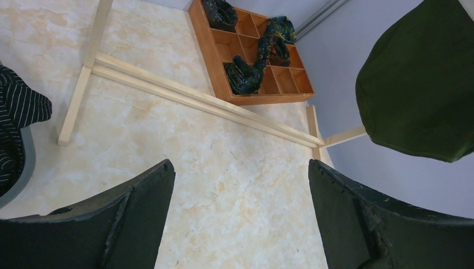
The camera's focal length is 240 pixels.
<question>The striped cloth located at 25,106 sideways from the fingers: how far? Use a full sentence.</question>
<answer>I need to move sideways to line up with the striped cloth located at 25,106, and the move is 24.3 centimeters to the left.</answer>
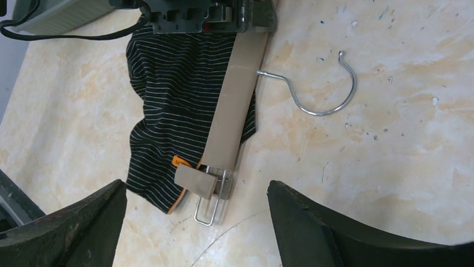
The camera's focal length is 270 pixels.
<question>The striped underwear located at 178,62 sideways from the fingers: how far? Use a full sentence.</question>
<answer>I need to move sideways to line up with the striped underwear located at 178,62, and the move is 2.6 centimeters to the left.</answer>
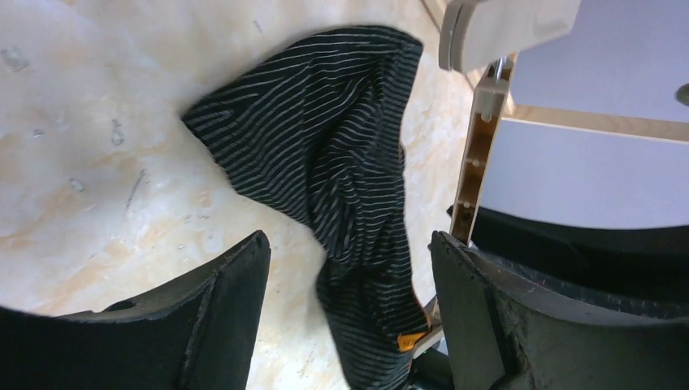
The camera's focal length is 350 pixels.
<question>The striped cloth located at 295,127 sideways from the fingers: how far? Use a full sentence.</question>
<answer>I need to move sideways to line up with the striped cloth located at 295,127, and the move is 3.4 centimeters to the left.</answer>
